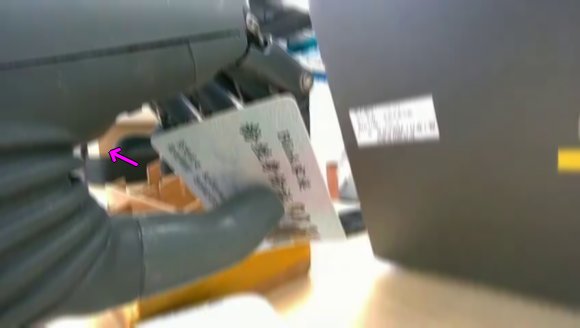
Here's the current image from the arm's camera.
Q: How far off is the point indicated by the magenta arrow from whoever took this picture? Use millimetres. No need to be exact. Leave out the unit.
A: 1045
